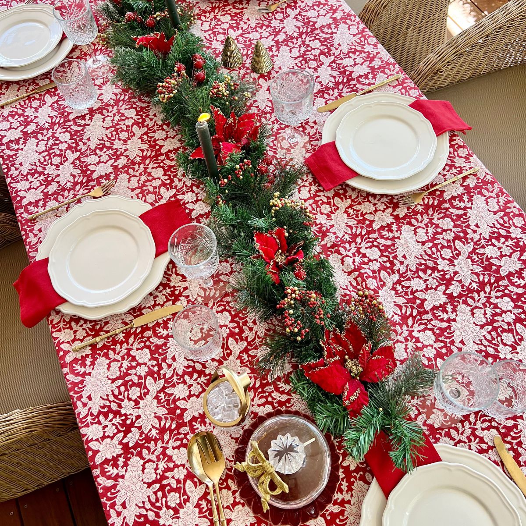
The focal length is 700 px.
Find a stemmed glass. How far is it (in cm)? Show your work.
Location: (292, 105)
Edge pixels: (290, 150), (293, 69)
Span in pixels = sqrt((293 - 290)^2 + (150 - 69)^2) = 81 px
Physical span: about 18.6 cm
Depth = focal length * physical span / span in pixels = 700 * 18.6 / 81 = 160.7 cm
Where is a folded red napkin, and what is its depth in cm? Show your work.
Location: (41, 281)
Edge pixels: (21, 303), (183, 210)
Span in pixels = sqrt((183 - 21)^2 + (303 - 210)^2) = 187 px
Physical span: about 38.5 cm
Depth = focal length * physical span / span in pixels = 700 * 38.5 / 187 = 144.1 cm
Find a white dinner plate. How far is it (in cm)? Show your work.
Location: (135, 294)
Edge pixels: (87, 200), (122, 311)
Span in pixels = sqrt((122 - 87)^2 + (311 - 200)^2) = 116 px
Physical span: about 24.6 cm
Depth = focal length * physical span / span in pixels = 700 * 24.6 / 116 = 148.4 cm
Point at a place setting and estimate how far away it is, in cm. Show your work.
Location: (385, 142)
Edge pixels: (306, 158), (470, 128)
Span in pixels = sqrt((470 - 306)^2 + (158 - 128)^2) = 167 px
Physical span: about 36.8 cm
Depth = focal length * physical span / span in pixels = 700 * 36.8 / 167 = 154.3 cm
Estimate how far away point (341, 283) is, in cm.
142.7
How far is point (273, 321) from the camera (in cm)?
139.3
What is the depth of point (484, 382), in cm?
128.3
